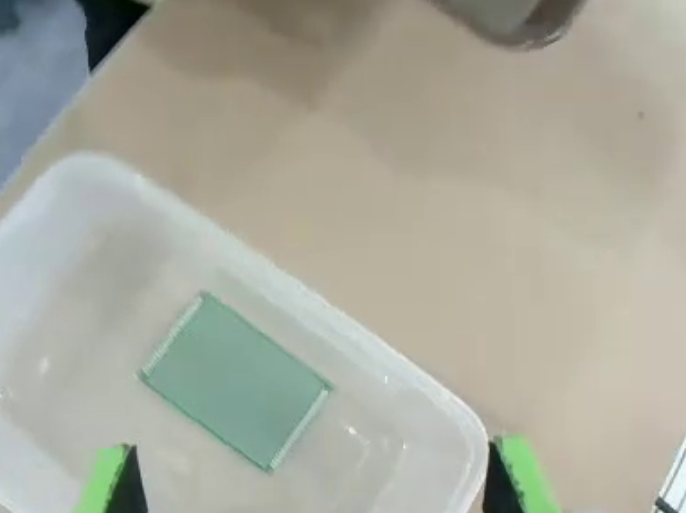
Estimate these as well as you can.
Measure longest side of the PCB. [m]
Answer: around 0.116 metres
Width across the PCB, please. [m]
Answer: around 0.081 metres
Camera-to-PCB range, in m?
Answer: around 0.462 metres
